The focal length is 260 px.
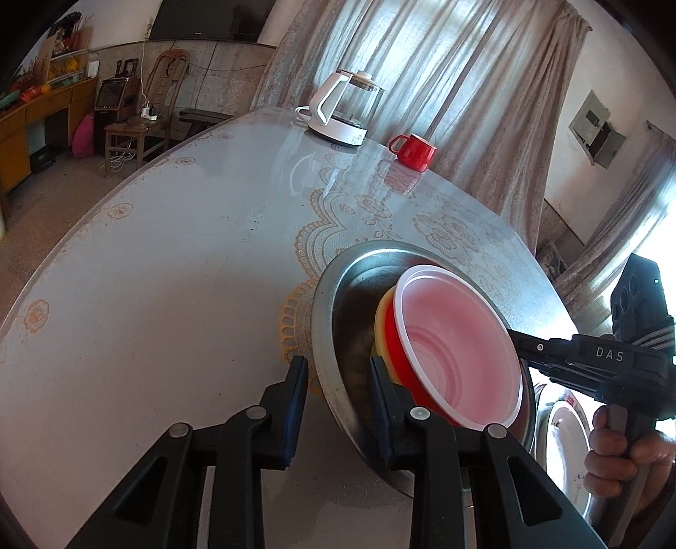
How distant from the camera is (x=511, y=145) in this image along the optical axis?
4.198 ft

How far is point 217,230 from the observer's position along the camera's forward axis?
0.639ft

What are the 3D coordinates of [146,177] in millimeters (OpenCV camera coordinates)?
(-202, -126, 201)

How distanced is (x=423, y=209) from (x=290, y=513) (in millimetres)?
462

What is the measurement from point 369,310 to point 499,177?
189.2 centimetres

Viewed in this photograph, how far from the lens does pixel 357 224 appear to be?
28.9 centimetres

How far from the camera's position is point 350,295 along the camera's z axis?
0.501 ft

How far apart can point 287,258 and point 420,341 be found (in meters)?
0.122

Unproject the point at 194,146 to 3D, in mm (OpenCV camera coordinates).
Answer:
(-196, -206, 276)

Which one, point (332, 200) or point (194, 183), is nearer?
point (194, 183)

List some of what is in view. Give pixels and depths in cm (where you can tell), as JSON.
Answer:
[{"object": "red mug", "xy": [414, 152], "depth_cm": 57.8}, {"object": "white-based glass kettle", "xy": [342, 110]}, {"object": "patterned plate", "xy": [566, 456]}, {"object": "steel bowl", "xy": [338, 321]}, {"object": "lace-covered glass table", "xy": [169, 275]}, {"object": "yellow bowl", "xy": [380, 321], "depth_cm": 12.6}]

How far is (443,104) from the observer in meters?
1.284

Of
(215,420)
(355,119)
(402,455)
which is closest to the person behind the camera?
(402,455)

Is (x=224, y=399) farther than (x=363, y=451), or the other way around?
(x=224, y=399)

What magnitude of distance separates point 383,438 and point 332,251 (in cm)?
18.6

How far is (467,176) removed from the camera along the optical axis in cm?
153.9

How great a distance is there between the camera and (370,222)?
0.999ft

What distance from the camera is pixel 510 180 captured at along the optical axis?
1402 millimetres
